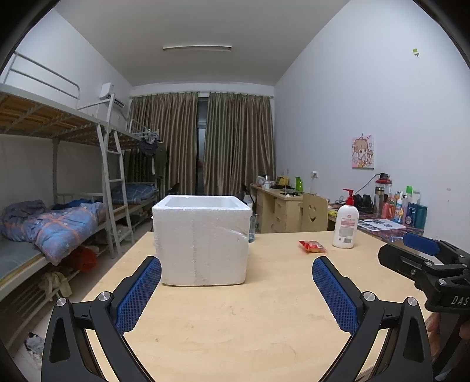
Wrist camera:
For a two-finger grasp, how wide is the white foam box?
17.1 cm
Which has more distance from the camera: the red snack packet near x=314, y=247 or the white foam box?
The red snack packet
